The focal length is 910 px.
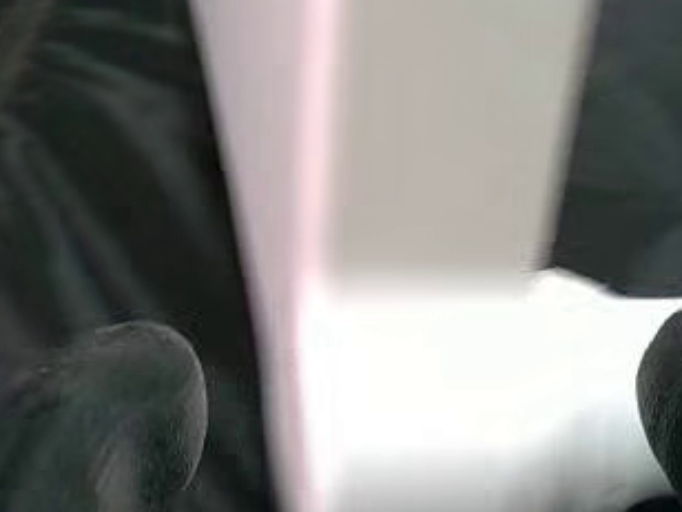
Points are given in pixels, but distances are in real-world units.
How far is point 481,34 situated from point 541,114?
1.5cm

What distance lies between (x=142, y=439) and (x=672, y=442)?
2.11 inches

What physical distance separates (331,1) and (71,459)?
0.250 feet

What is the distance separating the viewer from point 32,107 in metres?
0.35

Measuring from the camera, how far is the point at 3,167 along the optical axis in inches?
11.47

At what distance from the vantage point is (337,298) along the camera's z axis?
13.9 centimetres

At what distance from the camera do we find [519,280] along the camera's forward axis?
0.449 ft

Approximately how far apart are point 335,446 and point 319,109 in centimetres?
4.9

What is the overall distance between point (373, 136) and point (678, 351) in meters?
0.06

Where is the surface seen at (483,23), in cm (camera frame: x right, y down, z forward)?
(1.9, -3.1, 12.4)

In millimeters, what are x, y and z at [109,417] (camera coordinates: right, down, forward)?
(-20, 14, 76)

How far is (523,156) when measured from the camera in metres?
0.13

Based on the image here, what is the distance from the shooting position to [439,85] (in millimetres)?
128

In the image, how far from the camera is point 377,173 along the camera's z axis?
0.13 metres

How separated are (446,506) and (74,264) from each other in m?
0.13

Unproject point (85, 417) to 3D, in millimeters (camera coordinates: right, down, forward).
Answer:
(-21, 13, 74)

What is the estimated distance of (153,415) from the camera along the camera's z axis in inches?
3.31

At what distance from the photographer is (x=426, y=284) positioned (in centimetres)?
13.7
